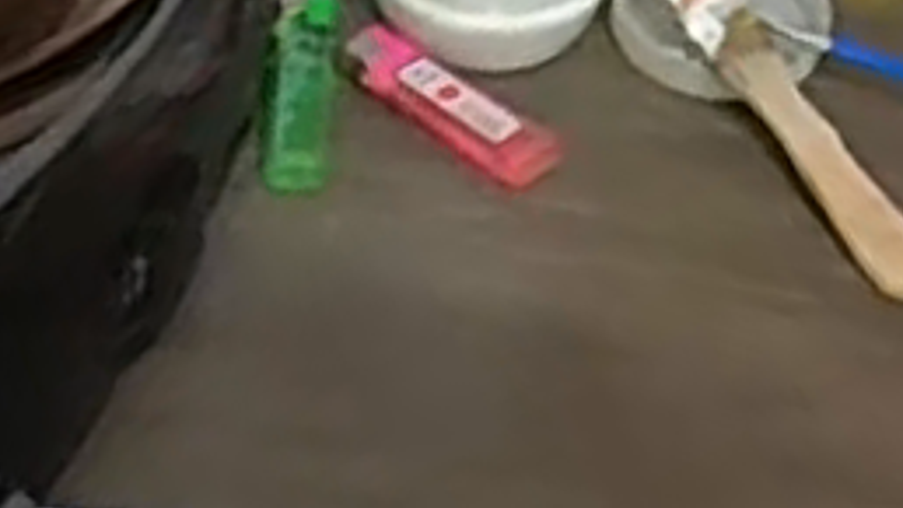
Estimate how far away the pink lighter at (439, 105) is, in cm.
67.1
